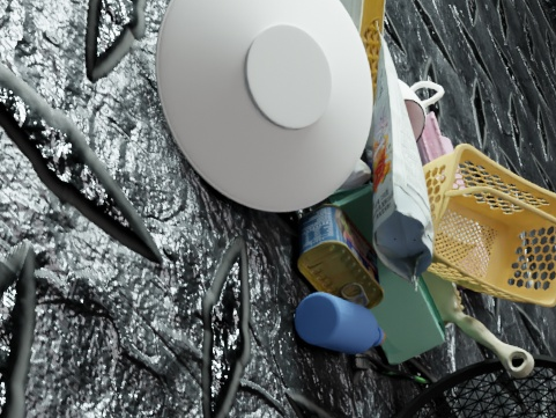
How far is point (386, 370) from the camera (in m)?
1.110
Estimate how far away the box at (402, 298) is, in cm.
112.4
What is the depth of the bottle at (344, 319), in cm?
100.5
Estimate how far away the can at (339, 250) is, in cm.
102.9
